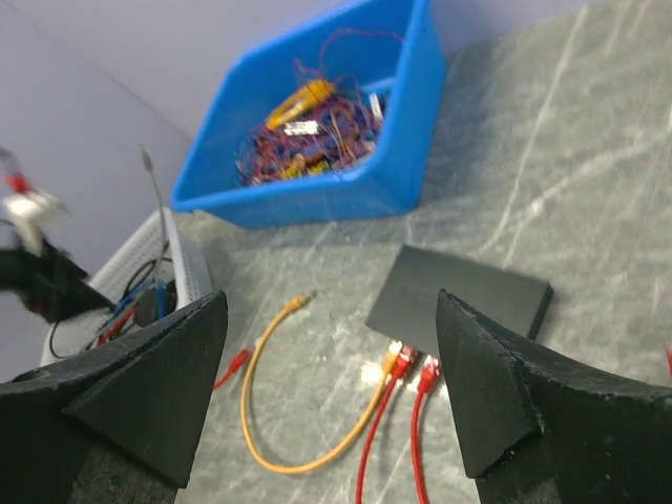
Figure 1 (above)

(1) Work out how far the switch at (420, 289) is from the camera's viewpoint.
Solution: Depth: 0.419 m.
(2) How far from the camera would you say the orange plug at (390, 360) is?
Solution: That's 0.414 m.
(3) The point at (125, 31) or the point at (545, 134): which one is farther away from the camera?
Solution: The point at (125, 31), I'd say.
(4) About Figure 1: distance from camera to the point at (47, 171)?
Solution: That's 0.754 m.
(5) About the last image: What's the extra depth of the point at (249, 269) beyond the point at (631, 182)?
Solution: I'd say 0.276 m.
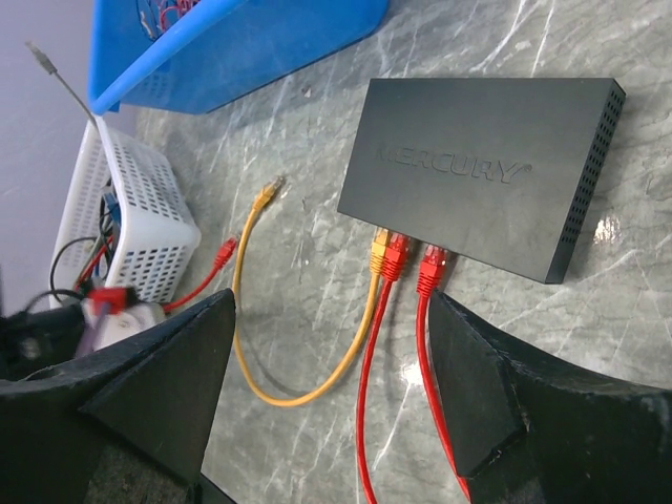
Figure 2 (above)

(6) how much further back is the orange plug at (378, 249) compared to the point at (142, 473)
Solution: Roughly 0.208 m.
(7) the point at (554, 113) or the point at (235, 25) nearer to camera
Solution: Pretty sure it's the point at (554, 113).
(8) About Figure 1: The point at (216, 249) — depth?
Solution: About 0.725 m from the camera.
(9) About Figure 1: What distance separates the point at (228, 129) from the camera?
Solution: The point at (228, 129) sits about 0.693 m away.
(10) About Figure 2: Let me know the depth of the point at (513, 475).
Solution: 0.073 m or so.
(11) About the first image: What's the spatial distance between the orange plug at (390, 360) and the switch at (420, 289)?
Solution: About 0.078 m apart.
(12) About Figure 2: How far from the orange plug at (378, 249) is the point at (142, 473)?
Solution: Estimated: 0.223 m.
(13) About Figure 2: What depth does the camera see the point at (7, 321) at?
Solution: Depth: 0.316 m.
